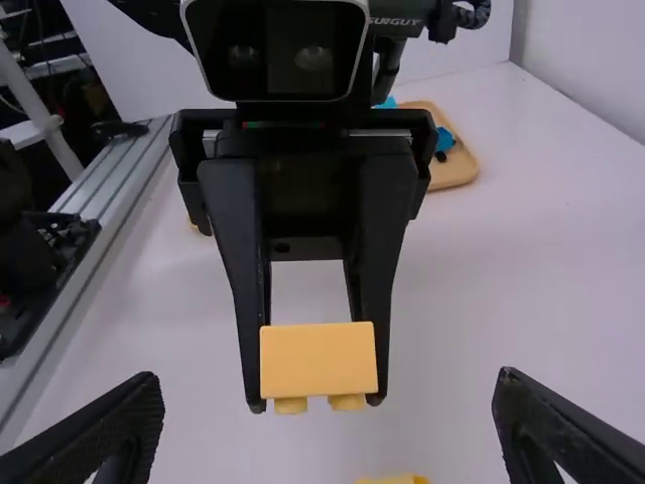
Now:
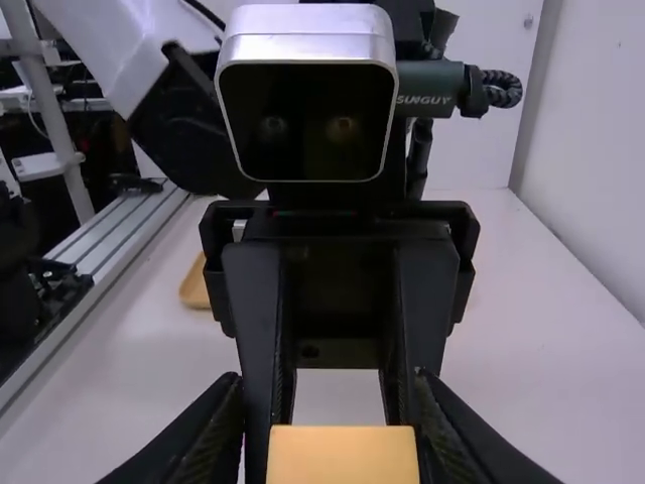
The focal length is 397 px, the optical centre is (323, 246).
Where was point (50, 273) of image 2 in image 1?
[56, 224]
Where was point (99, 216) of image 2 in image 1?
[90, 168]
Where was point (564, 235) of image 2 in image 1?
[574, 96]
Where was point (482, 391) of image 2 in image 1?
[509, 251]
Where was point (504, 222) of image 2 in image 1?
[508, 95]
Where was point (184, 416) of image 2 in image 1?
on the gripper
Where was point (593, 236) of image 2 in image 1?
[606, 87]
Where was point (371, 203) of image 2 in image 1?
moved
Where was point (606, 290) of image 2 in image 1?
[625, 138]
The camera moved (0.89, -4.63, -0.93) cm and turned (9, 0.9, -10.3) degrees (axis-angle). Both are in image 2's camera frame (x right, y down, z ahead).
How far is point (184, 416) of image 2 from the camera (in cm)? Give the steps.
In image 1: it moves with the camera, so can't triangulate
Depth by eye ≈ 7.0 cm
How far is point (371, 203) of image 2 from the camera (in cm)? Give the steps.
In image 1: it moved, so can't triangulate
Depth by eye ≈ 14.1 cm
